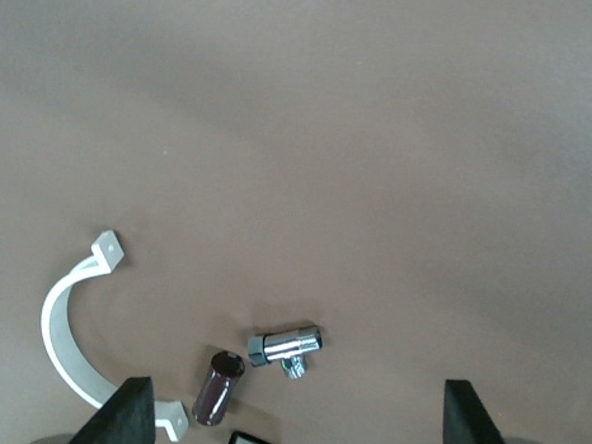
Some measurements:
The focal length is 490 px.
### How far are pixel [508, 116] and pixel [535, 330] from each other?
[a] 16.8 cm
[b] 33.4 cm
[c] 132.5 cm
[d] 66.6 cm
a

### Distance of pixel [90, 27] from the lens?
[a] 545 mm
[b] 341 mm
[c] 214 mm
b

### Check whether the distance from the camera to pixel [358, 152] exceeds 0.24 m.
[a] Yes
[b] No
a

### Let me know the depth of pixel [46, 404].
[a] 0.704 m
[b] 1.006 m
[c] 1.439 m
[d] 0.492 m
d

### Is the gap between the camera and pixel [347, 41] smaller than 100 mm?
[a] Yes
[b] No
b

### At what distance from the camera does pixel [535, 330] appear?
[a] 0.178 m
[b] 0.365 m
b

